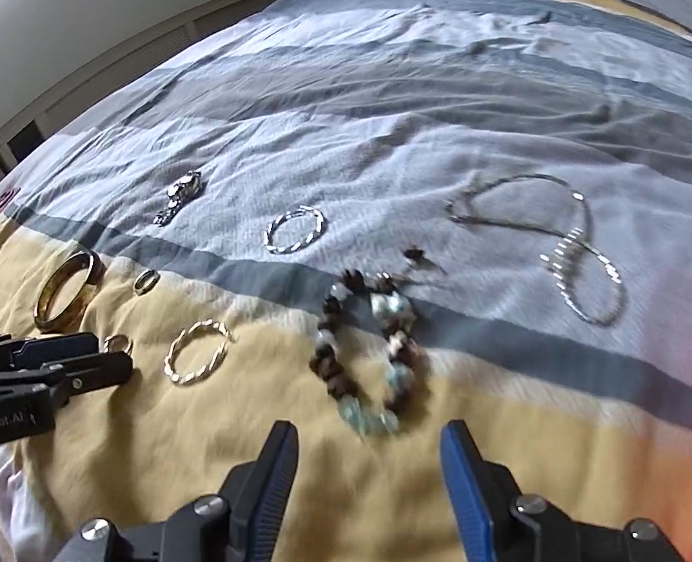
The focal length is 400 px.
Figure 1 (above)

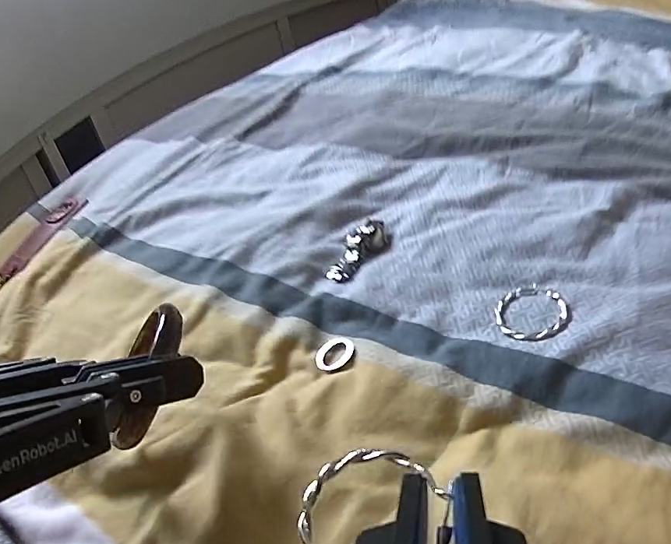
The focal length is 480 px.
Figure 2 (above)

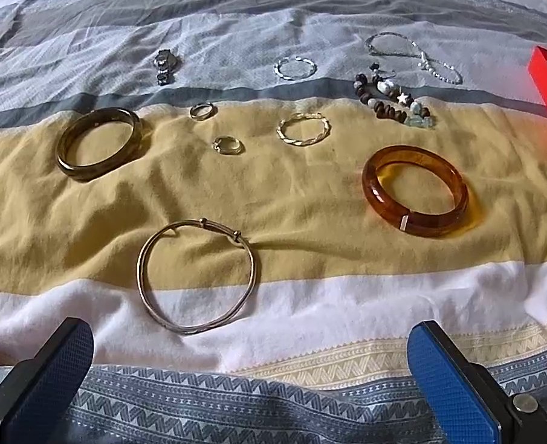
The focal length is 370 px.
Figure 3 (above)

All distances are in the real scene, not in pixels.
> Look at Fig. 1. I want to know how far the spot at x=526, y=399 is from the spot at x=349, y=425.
Around 7.2cm, point to point.
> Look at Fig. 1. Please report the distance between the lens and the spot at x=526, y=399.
Its depth is about 14.2cm.
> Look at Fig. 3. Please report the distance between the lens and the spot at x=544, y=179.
Looks like 25.7cm.
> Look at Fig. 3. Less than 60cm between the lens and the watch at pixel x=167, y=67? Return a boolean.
True
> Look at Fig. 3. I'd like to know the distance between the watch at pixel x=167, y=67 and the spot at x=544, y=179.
Roughly 36.9cm in a straight line.
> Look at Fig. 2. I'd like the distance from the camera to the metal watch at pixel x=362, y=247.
I'd estimate 32.6cm.
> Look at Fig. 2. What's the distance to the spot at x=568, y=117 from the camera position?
The camera is 42.4cm from the spot at x=568, y=117.
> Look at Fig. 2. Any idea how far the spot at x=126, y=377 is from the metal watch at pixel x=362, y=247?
I'd say 18.9cm.
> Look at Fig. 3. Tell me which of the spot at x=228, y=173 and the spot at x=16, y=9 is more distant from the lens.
The spot at x=16, y=9 is the more distant one.
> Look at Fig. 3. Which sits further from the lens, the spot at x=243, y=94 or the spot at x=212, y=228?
The spot at x=243, y=94 is deeper.
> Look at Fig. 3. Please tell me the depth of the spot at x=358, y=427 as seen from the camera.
I'd say 14.1cm.
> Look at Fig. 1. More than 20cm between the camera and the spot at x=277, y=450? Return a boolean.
False
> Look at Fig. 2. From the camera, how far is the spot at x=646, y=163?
It's roughly 32.9cm from the lens.
